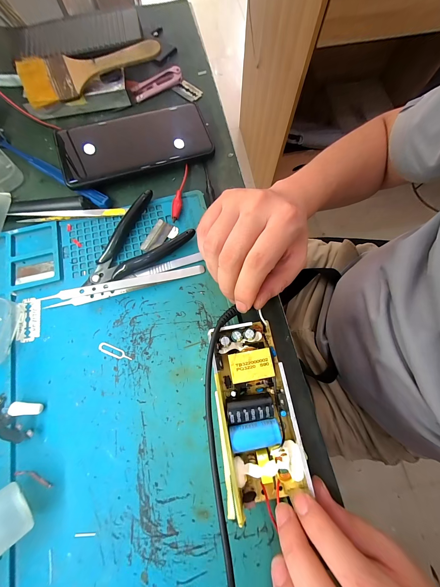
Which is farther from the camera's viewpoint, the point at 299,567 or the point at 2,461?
the point at 2,461

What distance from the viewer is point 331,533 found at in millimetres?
128

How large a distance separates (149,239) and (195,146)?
121mm

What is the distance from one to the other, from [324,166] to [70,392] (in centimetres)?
34.1

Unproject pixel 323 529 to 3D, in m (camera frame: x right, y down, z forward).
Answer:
(0.061, 0.138, 0.130)

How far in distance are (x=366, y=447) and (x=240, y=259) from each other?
39.6 centimetres

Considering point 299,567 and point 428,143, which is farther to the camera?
point 428,143

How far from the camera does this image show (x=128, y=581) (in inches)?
6.32

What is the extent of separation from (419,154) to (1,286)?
1.512 feet

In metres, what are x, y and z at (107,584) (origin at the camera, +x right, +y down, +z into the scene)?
(-0.081, 0.209, 0.160)

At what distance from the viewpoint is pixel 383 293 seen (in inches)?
10.77

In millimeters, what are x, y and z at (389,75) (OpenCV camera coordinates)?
(761, -974, 995)

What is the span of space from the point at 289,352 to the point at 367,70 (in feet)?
4.70

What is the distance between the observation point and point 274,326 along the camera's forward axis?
9.11 inches

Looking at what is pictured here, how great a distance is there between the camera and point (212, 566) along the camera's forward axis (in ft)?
0.53

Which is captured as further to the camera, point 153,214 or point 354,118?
point 354,118

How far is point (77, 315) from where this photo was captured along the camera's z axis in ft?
0.70

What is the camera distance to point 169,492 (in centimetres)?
17.5

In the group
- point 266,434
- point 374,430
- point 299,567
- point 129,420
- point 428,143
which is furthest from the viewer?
point 374,430

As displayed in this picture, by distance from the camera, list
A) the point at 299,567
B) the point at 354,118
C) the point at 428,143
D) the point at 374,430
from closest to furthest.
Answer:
the point at 299,567 < the point at 428,143 < the point at 374,430 < the point at 354,118

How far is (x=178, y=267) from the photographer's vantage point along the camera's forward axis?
223mm

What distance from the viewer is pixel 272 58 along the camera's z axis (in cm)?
80.5

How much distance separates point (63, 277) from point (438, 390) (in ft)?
1.29
